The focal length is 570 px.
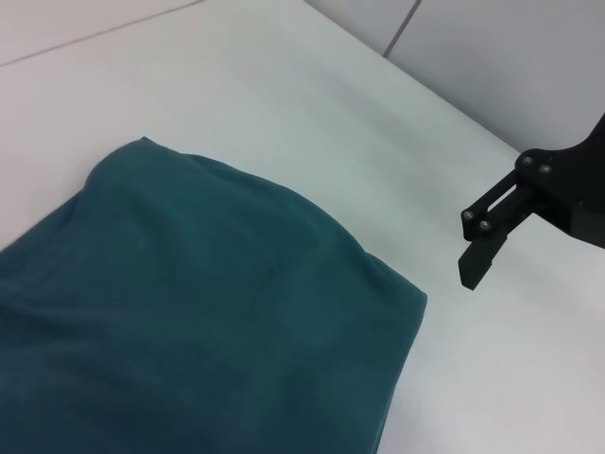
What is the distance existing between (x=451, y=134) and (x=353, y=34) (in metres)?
0.195

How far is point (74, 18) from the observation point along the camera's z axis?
0.494 metres

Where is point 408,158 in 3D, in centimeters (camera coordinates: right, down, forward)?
(11.4, -7.3, 58.5)

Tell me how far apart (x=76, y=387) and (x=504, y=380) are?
30.3cm

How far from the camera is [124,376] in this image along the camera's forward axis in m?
0.254

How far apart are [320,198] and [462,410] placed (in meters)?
0.194

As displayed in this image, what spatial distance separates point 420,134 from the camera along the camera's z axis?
0.630 m

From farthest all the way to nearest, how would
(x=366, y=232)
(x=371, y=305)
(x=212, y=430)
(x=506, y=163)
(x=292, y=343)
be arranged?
1. (x=506, y=163)
2. (x=366, y=232)
3. (x=371, y=305)
4. (x=292, y=343)
5. (x=212, y=430)

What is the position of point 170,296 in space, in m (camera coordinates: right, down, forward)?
(-0.064, 0.034, 0.295)

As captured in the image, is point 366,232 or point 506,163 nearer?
point 366,232

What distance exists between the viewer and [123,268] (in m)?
0.304

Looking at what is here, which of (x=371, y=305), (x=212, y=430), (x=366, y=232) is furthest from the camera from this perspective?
(x=366, y=232)

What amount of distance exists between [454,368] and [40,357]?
273mm

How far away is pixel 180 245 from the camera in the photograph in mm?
319

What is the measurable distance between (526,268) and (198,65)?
1.164ft

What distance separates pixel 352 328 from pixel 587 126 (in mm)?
484

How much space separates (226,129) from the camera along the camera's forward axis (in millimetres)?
484

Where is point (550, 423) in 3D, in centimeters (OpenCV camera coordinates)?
(18.0, 13.7, 41.2)

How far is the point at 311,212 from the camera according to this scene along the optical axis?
365 millimetres

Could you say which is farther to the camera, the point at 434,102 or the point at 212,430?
the point at 434,102

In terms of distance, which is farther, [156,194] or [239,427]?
[156,194]

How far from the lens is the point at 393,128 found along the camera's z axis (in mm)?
614

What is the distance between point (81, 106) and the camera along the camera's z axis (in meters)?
0.424
